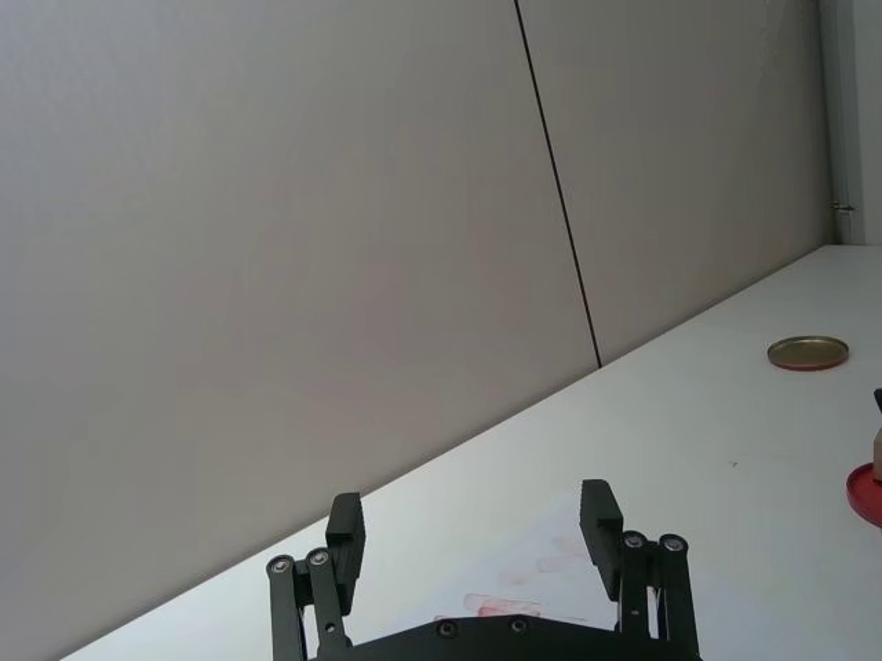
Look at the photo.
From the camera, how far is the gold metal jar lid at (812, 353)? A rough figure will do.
Approximately 52cm
